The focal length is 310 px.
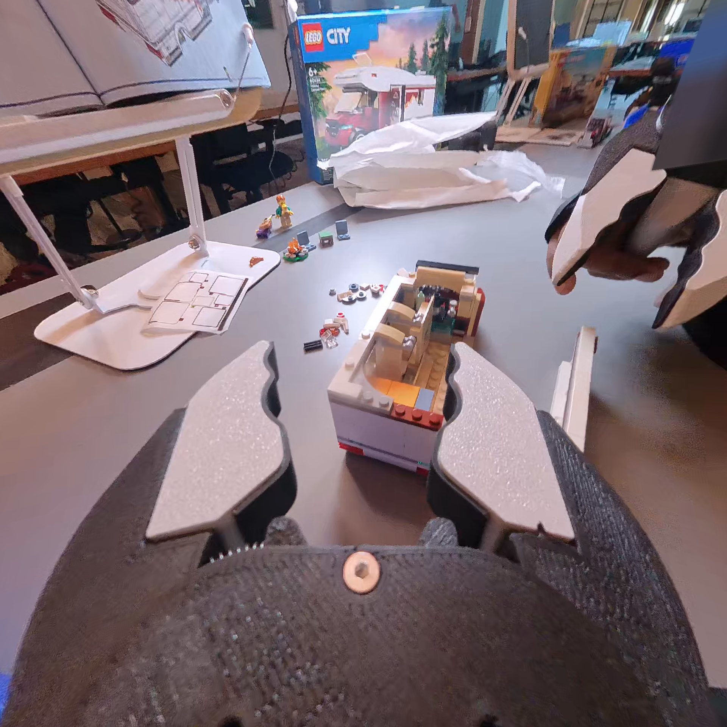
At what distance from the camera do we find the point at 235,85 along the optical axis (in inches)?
11.21

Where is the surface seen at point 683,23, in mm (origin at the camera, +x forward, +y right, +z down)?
(3366, 3533, -3751)

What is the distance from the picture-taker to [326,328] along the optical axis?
0.285 metres

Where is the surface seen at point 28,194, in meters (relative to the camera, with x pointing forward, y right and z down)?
(1.105, -1.215, -0.611)

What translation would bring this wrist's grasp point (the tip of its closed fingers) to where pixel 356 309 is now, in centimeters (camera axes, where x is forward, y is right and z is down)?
(16.4, -0.6, -4.6)

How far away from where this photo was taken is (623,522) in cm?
6.1

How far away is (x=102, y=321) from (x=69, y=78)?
196 mm

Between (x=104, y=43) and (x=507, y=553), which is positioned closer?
(x=507, y=553)

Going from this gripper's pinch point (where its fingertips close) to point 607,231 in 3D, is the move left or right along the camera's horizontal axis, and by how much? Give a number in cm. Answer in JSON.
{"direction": "right", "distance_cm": 14.0}

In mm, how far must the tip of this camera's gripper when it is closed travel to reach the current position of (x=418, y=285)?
96

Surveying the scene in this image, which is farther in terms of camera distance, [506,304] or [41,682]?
[506,304]

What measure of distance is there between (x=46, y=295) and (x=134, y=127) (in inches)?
10.48

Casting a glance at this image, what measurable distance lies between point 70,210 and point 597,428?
2.190 m

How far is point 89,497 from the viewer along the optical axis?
186mm

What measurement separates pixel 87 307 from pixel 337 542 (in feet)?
1.106

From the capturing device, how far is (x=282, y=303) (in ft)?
1.063

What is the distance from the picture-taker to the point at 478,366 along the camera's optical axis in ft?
0.352

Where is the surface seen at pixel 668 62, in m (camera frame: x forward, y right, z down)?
(1.126, 1.125, -1.112)

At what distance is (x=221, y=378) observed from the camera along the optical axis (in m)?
0.101

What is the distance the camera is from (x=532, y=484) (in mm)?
68

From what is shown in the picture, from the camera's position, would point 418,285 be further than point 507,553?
Yes

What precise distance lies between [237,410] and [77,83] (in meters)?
0.268

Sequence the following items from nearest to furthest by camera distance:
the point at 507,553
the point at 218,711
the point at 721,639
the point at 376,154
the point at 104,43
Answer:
the point at 218,711 < the point at 507,553 < the point at 721,639 < the point at 104,43 < the point at 376,154

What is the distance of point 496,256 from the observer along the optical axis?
36.9 centimetres

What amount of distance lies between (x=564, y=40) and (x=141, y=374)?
7913 mm

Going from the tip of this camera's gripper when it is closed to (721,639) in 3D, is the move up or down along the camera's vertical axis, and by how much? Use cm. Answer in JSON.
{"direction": "down", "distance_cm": 12.5}

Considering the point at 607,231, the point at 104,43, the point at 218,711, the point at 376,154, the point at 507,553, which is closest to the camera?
the point at 218,711
